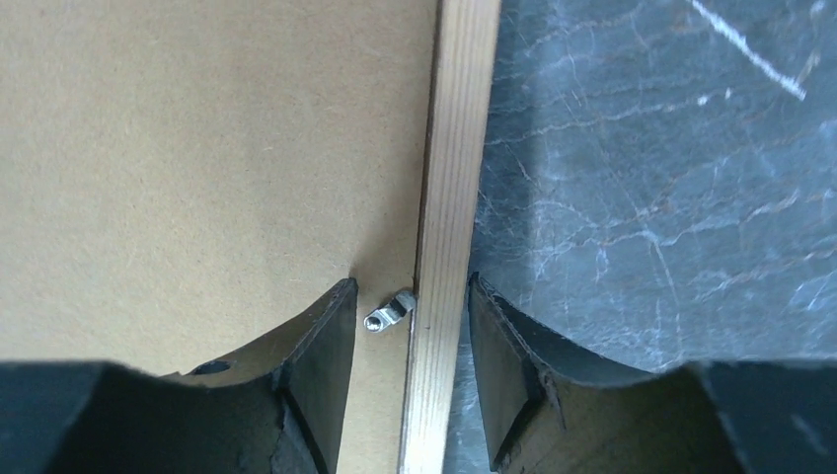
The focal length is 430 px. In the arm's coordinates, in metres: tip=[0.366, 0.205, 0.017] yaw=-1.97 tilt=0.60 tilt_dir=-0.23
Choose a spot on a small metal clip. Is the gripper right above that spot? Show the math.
Small metal clip: pixel (391, 313)
Going straight down, the gripper lands at: (411, 286)
Error right in the image ≈ -0.007 m
Error up in the image ≈ -0.011 m
Image right, in the arm's axes = (cos(yaw), sin(yaw)) = (cos(-1.97), sin(-1.97)) = (-0.389, -0.921)
Image up, in the arm's axes = (-sin(yaw), cos(yaw)) = (0.921, -0.389)
Move = error right · image right + error up · image up = -0.007 · (-0.389, -0.921) + (-0.011) · (0.921, -0.389) = (-0.007, 0.011) m
New position = tip + move = (0.366, 0.205) + (-0.007, 0.011) = (0.359, 0.216) m
Length of the move = √((-0.007)² + 0.011²) = 0.013 m
Lined up (within 0.02 m)? 0.013 < 0.02, so yes
